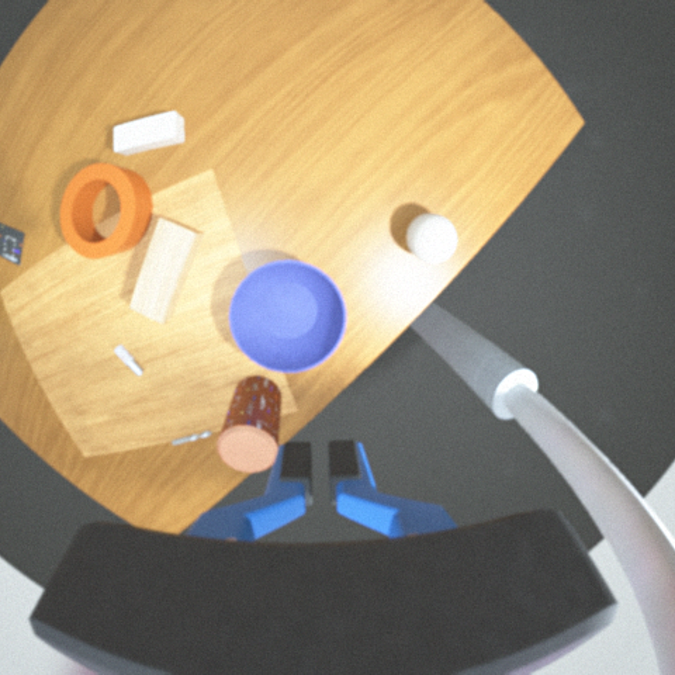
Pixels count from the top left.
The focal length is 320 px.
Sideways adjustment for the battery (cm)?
Just about 25.5cm left.

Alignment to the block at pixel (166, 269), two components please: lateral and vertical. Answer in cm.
Just 17.0cm left and 3.1cm up.

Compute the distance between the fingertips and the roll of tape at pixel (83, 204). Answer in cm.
Approximately 41.0cm.

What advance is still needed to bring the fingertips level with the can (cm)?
About 18.1cm along the axis.

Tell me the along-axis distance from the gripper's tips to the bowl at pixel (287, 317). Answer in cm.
The bowl: 29.4cm.

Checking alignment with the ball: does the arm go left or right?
It's right for the ball.

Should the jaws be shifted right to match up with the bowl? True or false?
false

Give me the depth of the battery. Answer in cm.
It's roughly 39.8cm from the lens.

